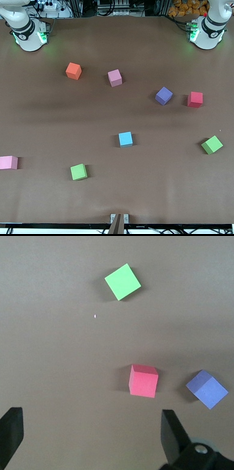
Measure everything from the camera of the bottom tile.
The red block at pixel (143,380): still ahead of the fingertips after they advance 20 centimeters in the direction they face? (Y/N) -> Y
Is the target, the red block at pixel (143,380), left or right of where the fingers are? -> Right, I think.
